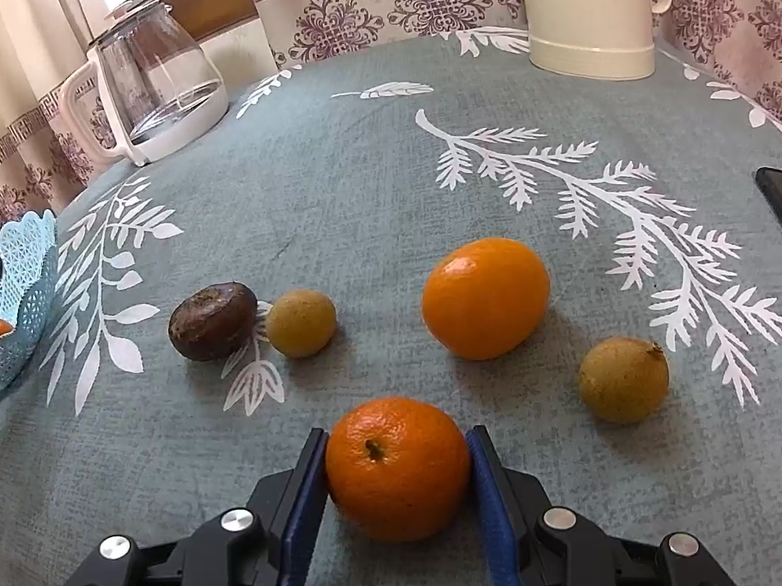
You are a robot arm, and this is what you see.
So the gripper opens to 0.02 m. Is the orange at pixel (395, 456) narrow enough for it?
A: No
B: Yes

A

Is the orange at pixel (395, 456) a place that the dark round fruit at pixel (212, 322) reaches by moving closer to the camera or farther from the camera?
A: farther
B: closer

B

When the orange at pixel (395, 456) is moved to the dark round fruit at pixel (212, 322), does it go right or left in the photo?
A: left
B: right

A

